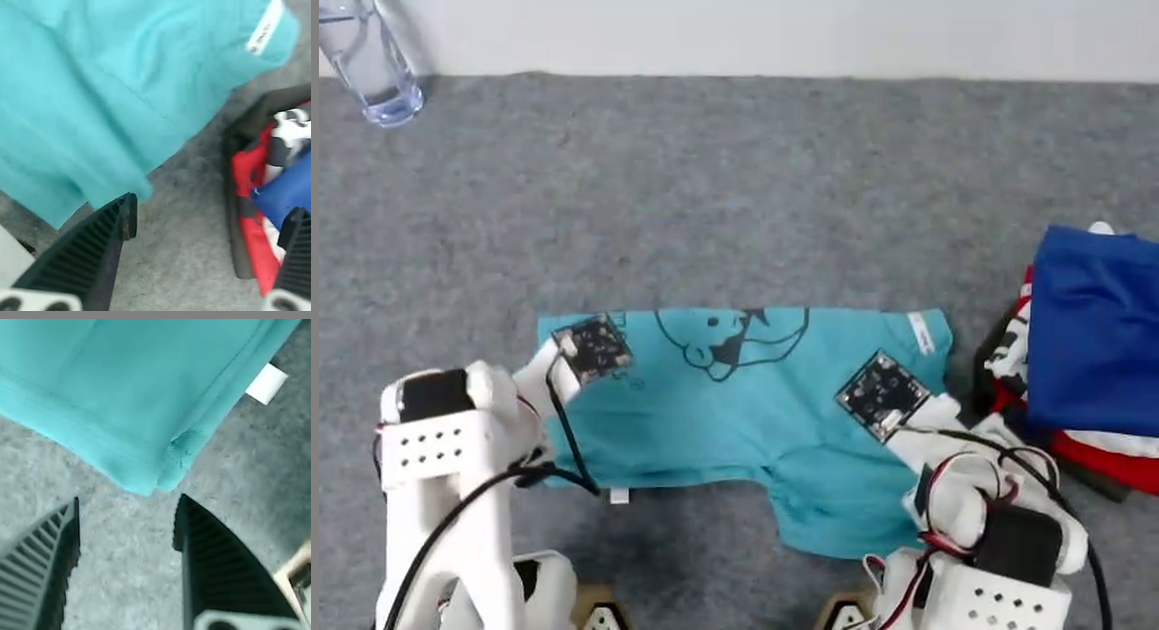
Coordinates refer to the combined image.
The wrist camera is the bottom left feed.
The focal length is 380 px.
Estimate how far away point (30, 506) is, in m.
0.182
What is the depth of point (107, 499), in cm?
17.5
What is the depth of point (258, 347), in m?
0.137
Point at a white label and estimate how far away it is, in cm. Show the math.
Position in the image: (264, 381)
Endpoints: (256, 376), (277, 391)
Span in the image = sqrt((277 - 256)**2 + (391 - 376)**2) = 26 px
True span ~ 1.0 cm
Depth = focal length * true span / span in the image = 380 * 1.0 / 26 = 14.6 cm
